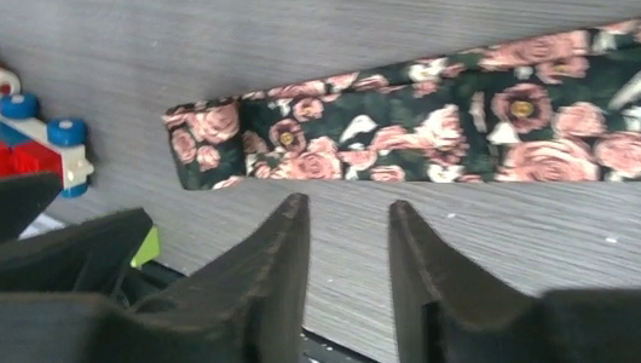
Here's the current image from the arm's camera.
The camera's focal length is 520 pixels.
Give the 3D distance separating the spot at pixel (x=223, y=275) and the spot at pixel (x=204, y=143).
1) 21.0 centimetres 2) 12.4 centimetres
1
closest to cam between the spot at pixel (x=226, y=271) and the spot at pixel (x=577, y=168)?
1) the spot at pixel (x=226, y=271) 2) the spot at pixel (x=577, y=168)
1
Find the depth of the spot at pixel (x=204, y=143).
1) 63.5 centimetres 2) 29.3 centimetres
2
